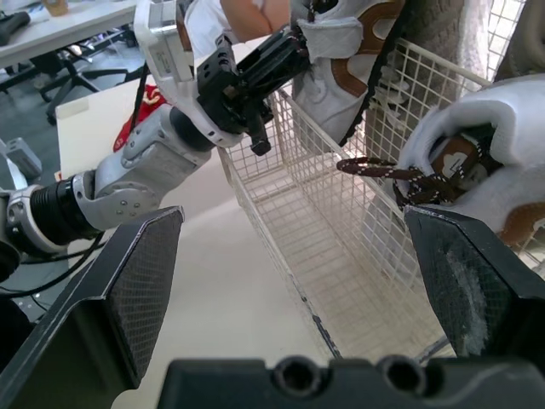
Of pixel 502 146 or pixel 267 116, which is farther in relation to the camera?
pixel 267 116

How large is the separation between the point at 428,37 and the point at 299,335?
25.1 cm

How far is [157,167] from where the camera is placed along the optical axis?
271 mm

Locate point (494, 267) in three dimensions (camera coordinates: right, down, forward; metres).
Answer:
(0.043, 0.012, 0.063)

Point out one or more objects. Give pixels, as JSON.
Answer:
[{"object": "office chair", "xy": [71, 77]}]

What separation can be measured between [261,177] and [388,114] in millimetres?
193

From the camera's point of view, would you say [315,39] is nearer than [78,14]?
Yes

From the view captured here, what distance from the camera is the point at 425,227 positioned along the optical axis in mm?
91

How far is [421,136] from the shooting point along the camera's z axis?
148 mm

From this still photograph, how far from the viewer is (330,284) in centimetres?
31.6

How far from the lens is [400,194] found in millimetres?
160

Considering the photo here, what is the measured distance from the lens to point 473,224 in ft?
0.248

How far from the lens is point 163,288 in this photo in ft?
0.282

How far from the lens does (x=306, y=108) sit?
0.260 m

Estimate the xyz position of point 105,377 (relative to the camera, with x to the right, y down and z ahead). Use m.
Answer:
(-0.033, 0.033, 0.063)

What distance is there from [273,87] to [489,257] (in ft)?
0.689

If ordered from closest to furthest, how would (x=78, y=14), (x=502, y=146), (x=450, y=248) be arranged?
(x=450, y=248)
(x=502, y=146)
(x=78, y=14)

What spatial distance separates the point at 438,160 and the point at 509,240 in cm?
4.4
